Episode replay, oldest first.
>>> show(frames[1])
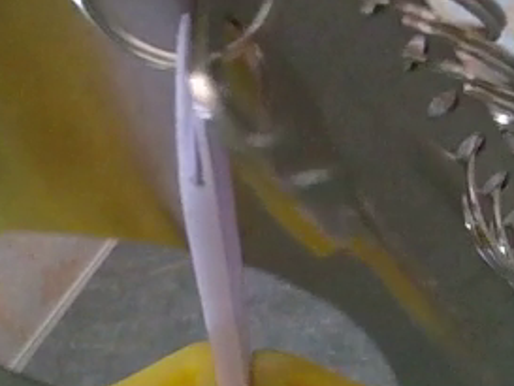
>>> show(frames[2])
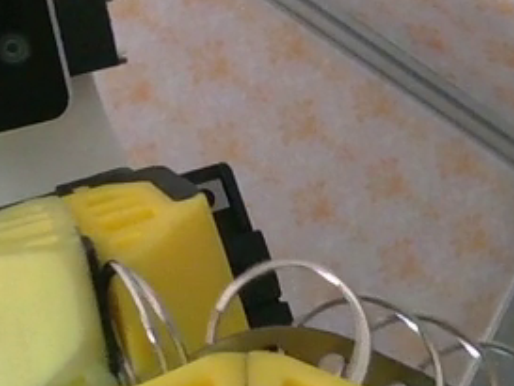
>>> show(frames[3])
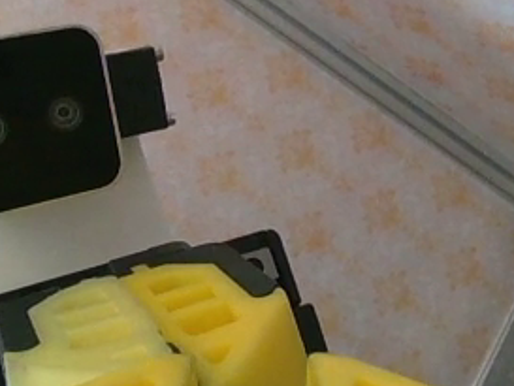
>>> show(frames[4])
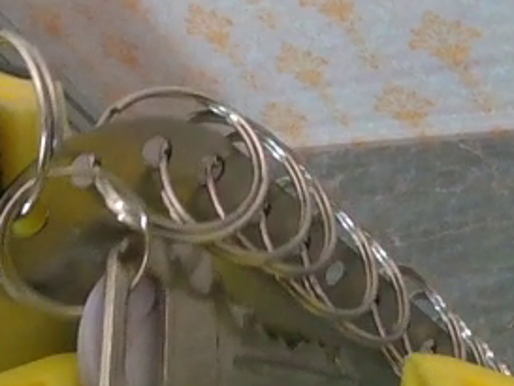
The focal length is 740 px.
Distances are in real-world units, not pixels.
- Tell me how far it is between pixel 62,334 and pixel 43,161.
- 2.1 centimeters
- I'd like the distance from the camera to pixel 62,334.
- 9.2 centimeters
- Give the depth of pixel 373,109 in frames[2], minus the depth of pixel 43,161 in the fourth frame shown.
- 77.6 centimeters
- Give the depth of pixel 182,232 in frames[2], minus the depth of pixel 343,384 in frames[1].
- 4.5 centimeters
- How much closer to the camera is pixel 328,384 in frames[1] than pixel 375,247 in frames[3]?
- 78.3 centimeters
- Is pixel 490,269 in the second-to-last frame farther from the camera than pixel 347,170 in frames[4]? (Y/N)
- Y
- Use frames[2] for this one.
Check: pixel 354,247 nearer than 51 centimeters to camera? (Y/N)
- N
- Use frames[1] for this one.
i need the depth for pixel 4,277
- 80.8 centimeters
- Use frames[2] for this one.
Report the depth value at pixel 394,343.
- 85.6 centimeters
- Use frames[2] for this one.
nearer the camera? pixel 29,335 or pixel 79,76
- Pixel 29,335
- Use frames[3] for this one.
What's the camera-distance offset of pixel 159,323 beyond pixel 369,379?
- 5.0 centimeters
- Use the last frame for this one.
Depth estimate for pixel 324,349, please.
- 11.0 centimeters
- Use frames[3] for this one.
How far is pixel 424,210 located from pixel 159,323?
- 77.7 centimeters
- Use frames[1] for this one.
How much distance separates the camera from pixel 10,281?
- 81.3 centimeters
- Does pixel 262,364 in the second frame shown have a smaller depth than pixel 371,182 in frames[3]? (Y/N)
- Y
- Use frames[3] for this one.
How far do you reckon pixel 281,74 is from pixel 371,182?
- 16.4 centimeters
